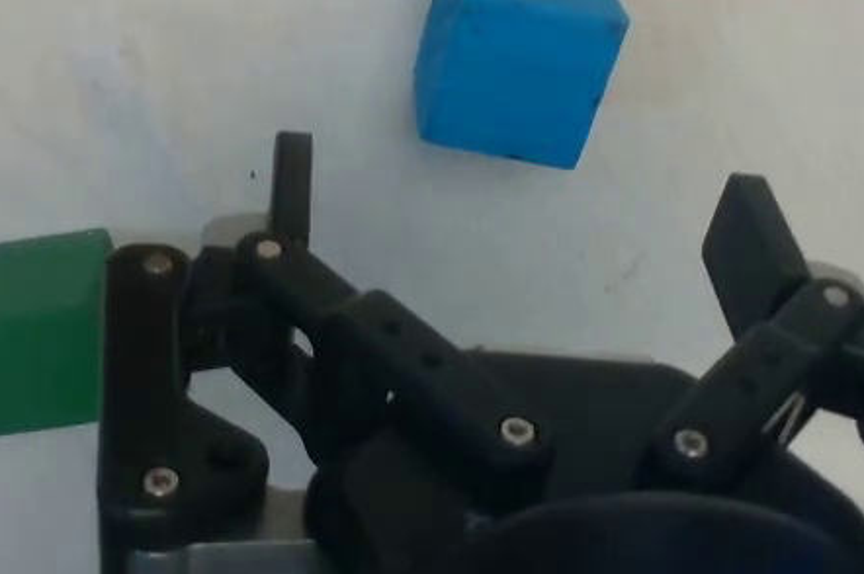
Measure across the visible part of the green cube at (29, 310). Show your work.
Actual span ≈ 6.7 cm
Edges: (20, 242), (45, 427)
Span in the image = sqrt((45 - 20)^2 + (427 - 242)^2) = 187 px
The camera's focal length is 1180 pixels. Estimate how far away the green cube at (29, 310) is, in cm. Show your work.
Depth = focal length * actual span / span in the image = 1180 * 6.7 / 187 = 42.3 cm
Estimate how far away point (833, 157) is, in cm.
42.0
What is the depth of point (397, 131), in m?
0.407
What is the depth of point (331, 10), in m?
0.382
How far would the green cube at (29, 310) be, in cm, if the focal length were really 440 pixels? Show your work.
Depth = focal length * actual span / span in the image = 440 * 6.7 / 187 = 15.8 cm
